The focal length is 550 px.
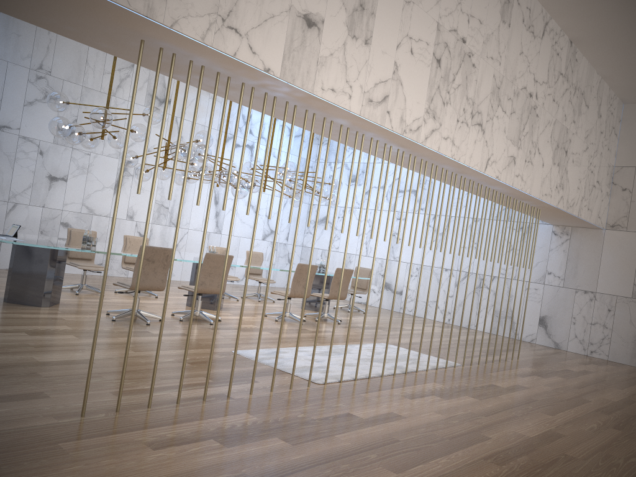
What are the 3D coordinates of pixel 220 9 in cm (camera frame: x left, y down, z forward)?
(65, -152, 365)

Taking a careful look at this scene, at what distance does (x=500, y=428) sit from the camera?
15.5 feet

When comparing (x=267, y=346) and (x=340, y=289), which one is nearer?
(x=340, y=289)

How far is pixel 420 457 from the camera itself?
373 centimetres

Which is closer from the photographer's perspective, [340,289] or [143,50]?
[143,50]

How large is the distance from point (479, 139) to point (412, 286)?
738 centimetres

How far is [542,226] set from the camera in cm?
1161

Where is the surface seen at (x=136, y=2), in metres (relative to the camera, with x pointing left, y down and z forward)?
(1.06, -1.38, 3.22)

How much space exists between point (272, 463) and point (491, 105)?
510 cm

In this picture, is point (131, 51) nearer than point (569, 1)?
Yes

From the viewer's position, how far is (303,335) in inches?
314

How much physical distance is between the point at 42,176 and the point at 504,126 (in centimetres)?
844

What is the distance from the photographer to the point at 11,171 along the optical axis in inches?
400

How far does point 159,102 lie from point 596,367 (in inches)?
400

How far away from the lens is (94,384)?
4.21 meters

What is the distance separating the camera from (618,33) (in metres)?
7.95

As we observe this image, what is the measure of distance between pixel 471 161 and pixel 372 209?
817cm

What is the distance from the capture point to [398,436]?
4.09 m

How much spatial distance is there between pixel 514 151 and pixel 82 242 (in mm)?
6038

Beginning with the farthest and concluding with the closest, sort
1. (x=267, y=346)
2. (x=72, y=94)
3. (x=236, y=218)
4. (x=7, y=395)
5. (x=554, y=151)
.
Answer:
(x=236, y=218) → (x=72, y=94) → (x=554, y=151) → (x=267, y=346) → (x=7, y=395)

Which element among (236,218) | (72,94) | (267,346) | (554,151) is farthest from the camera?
(236,218)

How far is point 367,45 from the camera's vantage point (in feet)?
15.8

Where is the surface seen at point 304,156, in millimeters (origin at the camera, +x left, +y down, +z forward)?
(383, -2361, 15804)
